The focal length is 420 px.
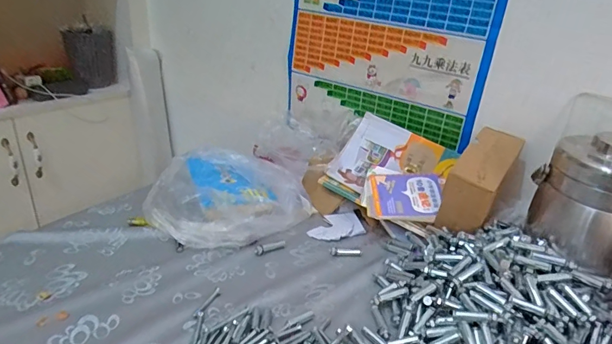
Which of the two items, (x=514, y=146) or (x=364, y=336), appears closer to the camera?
(x=364, y=336)

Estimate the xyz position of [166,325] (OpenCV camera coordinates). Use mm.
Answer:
(-177, 195, 533)

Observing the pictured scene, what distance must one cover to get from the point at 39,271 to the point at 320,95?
67.6cm

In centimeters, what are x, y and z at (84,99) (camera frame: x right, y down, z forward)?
(-66.2, -21.8, 125.2)

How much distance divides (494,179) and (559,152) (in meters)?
0.101

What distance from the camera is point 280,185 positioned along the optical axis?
795 millimetres

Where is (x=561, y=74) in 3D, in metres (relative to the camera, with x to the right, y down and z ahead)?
(0.437, -0.167, 0.718)

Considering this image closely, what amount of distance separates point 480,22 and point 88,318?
0.776m

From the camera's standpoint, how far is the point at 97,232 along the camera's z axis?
0.702 meters

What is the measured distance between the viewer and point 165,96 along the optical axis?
1.477 metres

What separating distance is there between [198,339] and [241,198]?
0.331 meters

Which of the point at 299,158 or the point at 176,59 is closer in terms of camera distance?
the point at 299,158

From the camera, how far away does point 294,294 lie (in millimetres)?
599

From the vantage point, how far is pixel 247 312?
1.808ft

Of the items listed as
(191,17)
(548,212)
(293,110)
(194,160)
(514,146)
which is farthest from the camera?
(191,17)

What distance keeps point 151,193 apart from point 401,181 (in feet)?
1.444

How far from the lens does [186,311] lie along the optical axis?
557 mm

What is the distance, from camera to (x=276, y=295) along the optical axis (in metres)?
0.594

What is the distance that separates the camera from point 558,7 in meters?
0.692

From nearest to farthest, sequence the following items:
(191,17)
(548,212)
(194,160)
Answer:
1. (548,212)
2. (194,160)
3. (191,17)

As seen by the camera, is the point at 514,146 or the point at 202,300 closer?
the point at 202,300

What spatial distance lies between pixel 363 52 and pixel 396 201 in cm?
36.6

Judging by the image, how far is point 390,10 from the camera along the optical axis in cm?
85.3
